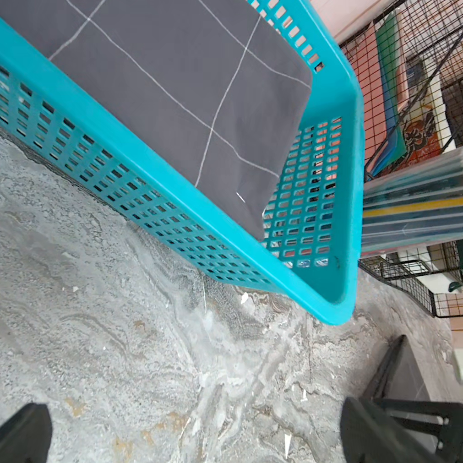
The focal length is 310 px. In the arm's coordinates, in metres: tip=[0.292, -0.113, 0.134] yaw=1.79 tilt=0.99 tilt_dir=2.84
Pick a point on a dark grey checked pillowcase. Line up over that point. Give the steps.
Dark grey checked pillowcase: pixel (144, 24)
Where the gripper would land: (73, 381)
Offset right in the image ≈ -0.004 m
Offset up in the image ≈ 0.205 m
Image right, in the arm's axes = (cos(yaw), sin(yaw)) = (cos(1.79), sin(1.79)) = (-0.217, 0.976)
Image up, in the arm's axes = (-sin(yaw), cos(yaw)) = (-0.976, -0.217)
Move = offset right · image right + offset up · image up = -0.004 · (-0.217, 0.976) + 0.205 · (-0.976, -0.217) = (-0.199, -0.048) m
Target = tip + move = (0.292, -0.113) + (-0.199, -0.048) = (0.093, -0.161) m
Distance to move = √((-0.199)² + (-0.048)²) = 0.205 m
Lined up before moving (within 0.02 m)? 0.205 ≥ 0.02, so no
